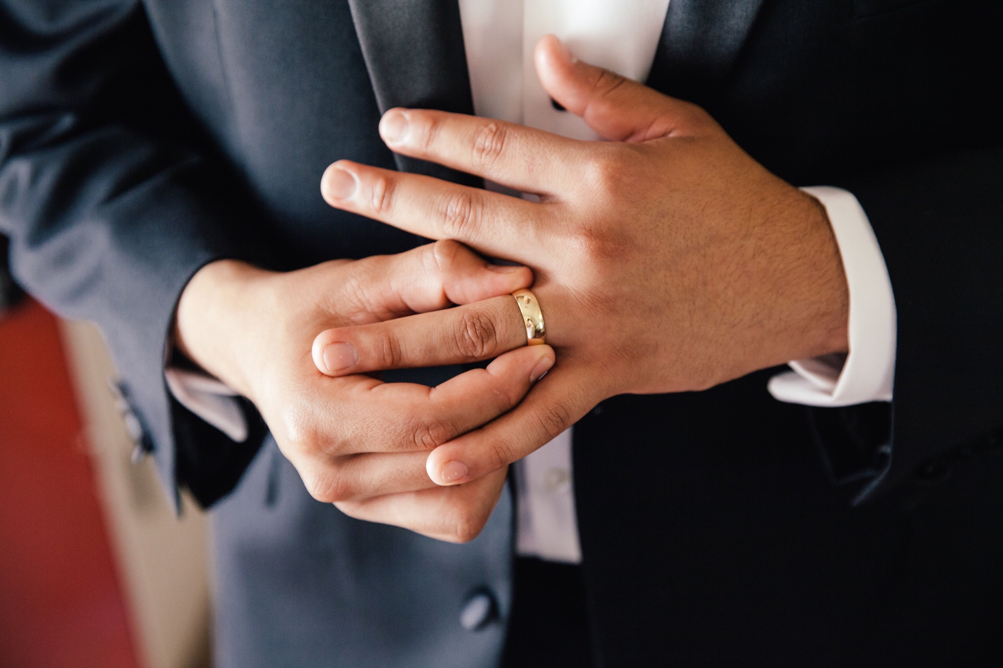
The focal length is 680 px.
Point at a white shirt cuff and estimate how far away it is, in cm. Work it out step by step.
Pixel: (864, 318)
Edge pixels: (841, 405), (855, 198)
Apparent size = sqrt((855 - 841)^2 + (405 - 198)^2) = 207 px
Real size: about 8.0 cm
Depth = focal length * real size / apparent size = 680 * 8.0 / 207 = 26.3 cm
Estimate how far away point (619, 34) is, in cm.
25.9
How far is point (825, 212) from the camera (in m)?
0.263
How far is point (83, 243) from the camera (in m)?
0.313
